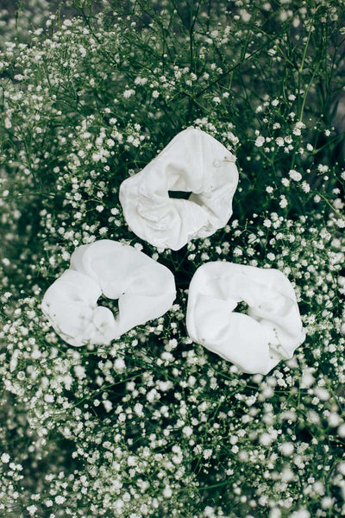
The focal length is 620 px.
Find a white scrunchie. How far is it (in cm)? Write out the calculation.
Location: (113, 282)
Endpoints: (46, 313), (170, 272)
Span in pixels = sqrt((170 - 46)^2 + (313 - 272)^2) = 131 px
True span: about 11.0 cm
Distance from the camera = focal length * true span / span in pixels = 620 * 11.0 / 131 = 52.1 cm
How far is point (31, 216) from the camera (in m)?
0.637
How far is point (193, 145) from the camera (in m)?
0.511
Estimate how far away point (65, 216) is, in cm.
60.3
